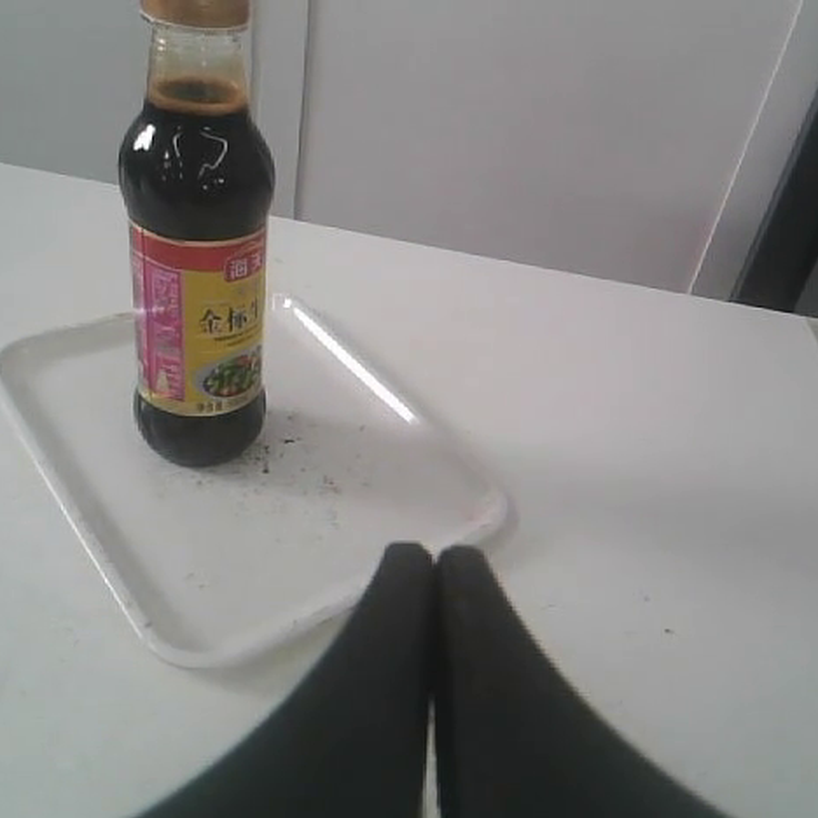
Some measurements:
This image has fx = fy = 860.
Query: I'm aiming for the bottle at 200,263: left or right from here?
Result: left
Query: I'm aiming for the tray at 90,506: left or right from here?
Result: left
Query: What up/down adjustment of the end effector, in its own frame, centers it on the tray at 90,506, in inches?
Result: down by 5.0
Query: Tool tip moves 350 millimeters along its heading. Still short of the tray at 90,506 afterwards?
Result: no
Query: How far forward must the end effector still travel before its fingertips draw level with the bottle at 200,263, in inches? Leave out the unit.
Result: 10.5
